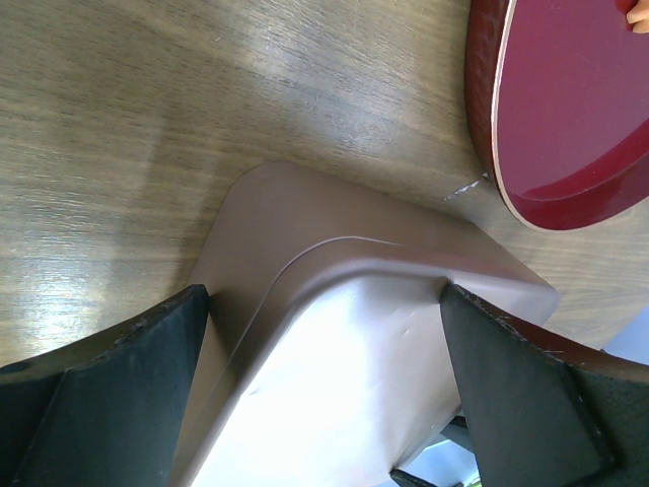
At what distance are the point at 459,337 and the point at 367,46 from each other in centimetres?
10.6

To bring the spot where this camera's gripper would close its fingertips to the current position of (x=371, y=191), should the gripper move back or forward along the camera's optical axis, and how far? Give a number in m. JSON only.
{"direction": "forward", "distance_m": 0.038}

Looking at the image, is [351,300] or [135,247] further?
[135,247]

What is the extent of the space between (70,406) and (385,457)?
222 millimetres

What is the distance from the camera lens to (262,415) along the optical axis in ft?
0.480

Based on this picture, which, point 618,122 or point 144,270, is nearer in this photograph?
point 144,270

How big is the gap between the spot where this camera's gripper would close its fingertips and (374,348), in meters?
0.033

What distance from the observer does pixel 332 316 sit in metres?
0.129

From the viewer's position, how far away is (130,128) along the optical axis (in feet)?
0.402

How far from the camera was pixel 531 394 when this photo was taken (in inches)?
3.16

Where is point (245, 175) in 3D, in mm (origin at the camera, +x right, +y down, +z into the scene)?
(-31, -26, 151)

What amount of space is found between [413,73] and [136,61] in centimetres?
10.2

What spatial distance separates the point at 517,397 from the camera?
87 mm

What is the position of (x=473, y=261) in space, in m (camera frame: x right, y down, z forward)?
(0.064, 0.009, 0.174)

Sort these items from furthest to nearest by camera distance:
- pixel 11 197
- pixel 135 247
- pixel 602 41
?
1. pixel 602 41
2. pixel 135 247
3. pixel 11 197

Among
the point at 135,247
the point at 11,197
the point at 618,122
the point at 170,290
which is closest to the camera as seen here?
the point at 11,197

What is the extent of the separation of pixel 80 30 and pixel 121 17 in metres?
0.011

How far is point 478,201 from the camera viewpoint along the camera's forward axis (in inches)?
9.28

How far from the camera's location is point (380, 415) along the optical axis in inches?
8.02

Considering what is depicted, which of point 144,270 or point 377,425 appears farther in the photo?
point 377,425

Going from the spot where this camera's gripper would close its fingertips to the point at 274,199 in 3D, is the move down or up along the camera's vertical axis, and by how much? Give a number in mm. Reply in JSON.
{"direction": "up", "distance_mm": 33}

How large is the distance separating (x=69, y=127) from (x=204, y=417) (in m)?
0.105

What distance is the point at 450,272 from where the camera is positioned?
15.1 centimetres

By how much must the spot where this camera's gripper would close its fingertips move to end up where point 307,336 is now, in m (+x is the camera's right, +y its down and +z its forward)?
(-0.005, 0.013, -0.020)

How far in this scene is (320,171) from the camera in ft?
0.550

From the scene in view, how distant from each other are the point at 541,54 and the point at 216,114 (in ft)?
0.499

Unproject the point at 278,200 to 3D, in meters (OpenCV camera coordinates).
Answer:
(-0.018, -0.015, 0.142)
